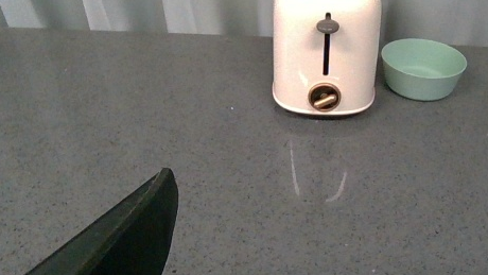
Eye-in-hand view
How far are the gripper fingertips from the toaster? About 36.4 centimetres.
